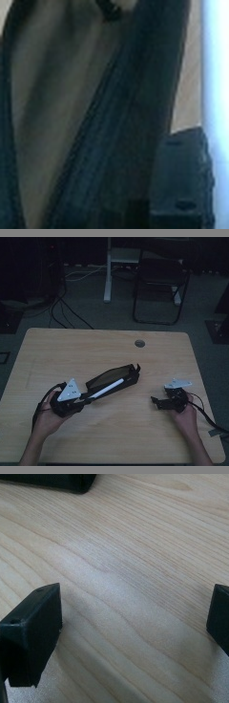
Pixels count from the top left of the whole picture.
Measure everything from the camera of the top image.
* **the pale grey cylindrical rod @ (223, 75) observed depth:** 0.116 meters
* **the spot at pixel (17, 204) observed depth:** 0.175 meters
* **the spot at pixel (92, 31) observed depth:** 0.327 meters
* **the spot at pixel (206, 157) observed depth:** 0.097 meters
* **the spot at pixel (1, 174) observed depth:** 0.181 meters
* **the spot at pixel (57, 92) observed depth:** 0.259 meters
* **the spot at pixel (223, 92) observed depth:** 0.113 meters
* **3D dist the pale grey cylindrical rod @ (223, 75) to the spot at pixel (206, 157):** 0.027 meters
